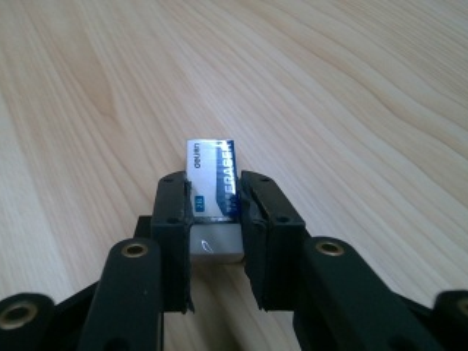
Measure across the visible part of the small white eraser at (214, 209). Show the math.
Real size ≈ 3.5 cm
Opposite edges: (211, 140), (217, 261)
Apparent size = √((217 − 211)² + (261 − 140)²) = 121 px
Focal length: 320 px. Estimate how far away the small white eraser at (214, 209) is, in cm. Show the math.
Distance from the camera = focal length × real size / apparent size = 320 × 3.5 / 121 = 9.3 cm
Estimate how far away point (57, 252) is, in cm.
10.8
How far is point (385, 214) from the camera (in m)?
0.115
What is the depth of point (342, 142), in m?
0.130
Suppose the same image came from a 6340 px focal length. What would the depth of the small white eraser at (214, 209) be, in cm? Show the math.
Distance from the camera = focal length × real size / apparent size = 6340 × 3.5 / 121 = 183.4 cm
